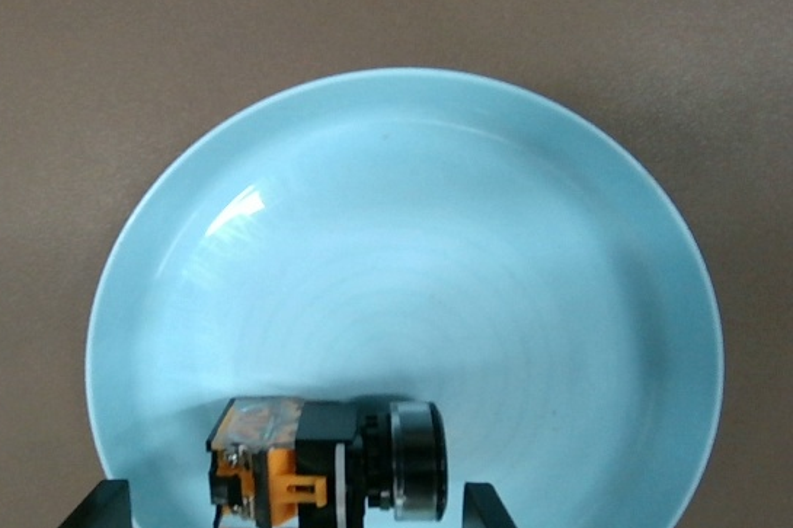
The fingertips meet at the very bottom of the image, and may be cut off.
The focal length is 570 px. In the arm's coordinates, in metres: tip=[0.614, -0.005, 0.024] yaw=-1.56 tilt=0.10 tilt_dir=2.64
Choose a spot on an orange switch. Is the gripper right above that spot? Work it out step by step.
Orange switch: pixel (328, 469)
Spot straight below the gripper: (296, 513)
Gap right in the picture ~ 0.010 m
Gap up in the picture ~ 0.018 m
Picture right, in the arm's axes = (cos(yaw), sin(yaw)) = (cos(-1.56), sin(-1.56)) = (0.011, -1.000)
Picture up, in the arm's axes = (-sin(yaw), cos(yaw)) = (1.000, 0.011)
Move = gap right * picture right + gap up * picture up = 0.010 * (0.011, -1.000) + 0.018 * (1.000, 0.011) = (0.018, -0.010) m
Target = tip + move = (0.614, -0.005) + (0.018, -0.010) = (0.632, -0.015) m
Distance to move = sqrt(0.018**2 + (-0.010)**2) = 0.021 m
Lined up (within 0.02 m)? 0.021 >= 0.02, so no
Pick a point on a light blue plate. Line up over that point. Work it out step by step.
Light blue plate: pixel (445, 237)
Spot straight below the gripper: (296, 513)
Gap right in the picture ~ 0.046 m
Gap up in the picture ~ 0.078 m
Picture right, in the arm's axes = (cos(yaw), sin(yaw)) = (cos(-1.56), sin(-1.56)) = (0.011, -1.000)
Picture up, in the arm's axes = (-sin(yaw), cos(yaw)) = (1.000, 0.011)
Move = gap right * picture right + gap up * picture up = 0.046 * (0.011, -1.000) + 0.078 * (1.000, 0.011) = (0.079, -0.045) m
Target = tip + move = (0.614, -0.005) + (0.079, -0.045) = (0.693, -0.050) m
Distance to move = sqrt(0.079**2 + (-0.045)**2) = 0.091 m
Lined up before moving (within 0.02 m)? 0.091 >= 0.02, so no
